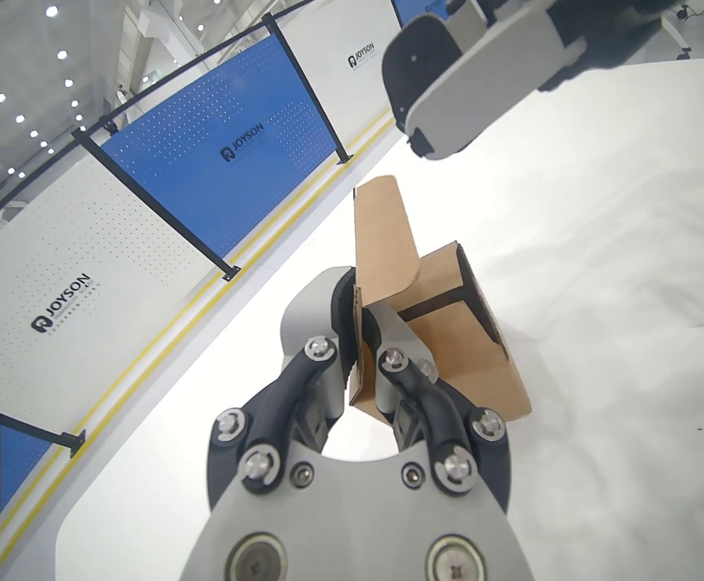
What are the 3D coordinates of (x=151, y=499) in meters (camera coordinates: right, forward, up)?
(-0.214, 0.252, -0.216)

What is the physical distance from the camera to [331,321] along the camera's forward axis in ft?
0.325

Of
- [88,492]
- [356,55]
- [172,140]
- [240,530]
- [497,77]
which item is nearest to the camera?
[240,530]

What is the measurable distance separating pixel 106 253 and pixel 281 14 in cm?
201.9

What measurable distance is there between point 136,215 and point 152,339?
0.847 m

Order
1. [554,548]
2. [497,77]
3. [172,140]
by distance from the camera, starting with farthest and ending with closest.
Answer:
[172,140], [554,548], [497,77]

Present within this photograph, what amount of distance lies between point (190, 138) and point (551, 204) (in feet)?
6.695

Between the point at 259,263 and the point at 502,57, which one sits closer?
the point at 502,57

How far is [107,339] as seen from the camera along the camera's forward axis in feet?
5.177

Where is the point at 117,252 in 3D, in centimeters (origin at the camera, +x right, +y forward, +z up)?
(-143.7, 150.2, 22.8)

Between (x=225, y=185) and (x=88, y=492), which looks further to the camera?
(x=225, y=185)

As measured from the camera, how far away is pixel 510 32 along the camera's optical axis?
6.4 cm

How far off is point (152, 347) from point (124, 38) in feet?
9.872

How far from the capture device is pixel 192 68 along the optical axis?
5.021 feet

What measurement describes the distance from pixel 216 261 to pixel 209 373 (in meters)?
1.790

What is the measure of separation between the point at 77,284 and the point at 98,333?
1.091 feet

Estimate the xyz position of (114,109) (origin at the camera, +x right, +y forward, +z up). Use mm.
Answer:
(-1350, 1334, 1000)

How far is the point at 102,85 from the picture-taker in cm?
235.1

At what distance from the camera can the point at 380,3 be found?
221.0 centimetres

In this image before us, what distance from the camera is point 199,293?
6.461 feet

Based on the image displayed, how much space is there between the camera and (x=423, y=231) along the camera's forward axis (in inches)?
12.65

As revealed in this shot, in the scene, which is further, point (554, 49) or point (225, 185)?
point (225, 185)

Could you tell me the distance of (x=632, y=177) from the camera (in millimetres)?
229
